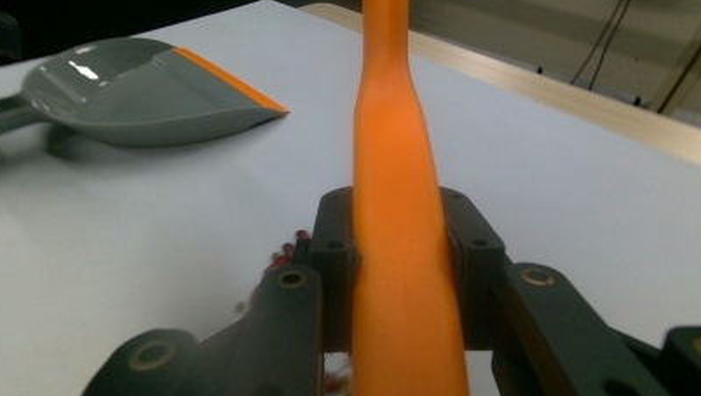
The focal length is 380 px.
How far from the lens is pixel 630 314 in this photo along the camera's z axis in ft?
0.588

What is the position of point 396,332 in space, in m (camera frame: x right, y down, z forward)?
(0.009, 0.025, 0.069)

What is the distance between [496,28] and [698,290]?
136.1 centimetres

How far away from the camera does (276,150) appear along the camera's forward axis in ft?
0.901

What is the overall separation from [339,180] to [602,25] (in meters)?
1.266

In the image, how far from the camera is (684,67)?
1048mm

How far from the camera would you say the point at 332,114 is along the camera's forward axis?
0.310m

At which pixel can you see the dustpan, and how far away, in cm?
(136, 93), 33.1 cm

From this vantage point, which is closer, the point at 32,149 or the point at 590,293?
the point at 590,293

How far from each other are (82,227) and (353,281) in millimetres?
211

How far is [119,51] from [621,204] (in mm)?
432

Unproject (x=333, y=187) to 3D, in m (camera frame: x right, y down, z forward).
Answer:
(-0.010, -0.007, 0.245)

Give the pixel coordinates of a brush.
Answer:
(393,163)

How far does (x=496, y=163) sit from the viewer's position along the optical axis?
10.41 inches

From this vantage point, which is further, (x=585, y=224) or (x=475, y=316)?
(x=585, y=224)

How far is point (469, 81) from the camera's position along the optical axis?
35.3 cm

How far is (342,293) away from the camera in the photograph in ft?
0.252

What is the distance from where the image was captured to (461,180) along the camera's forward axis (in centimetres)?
25.0
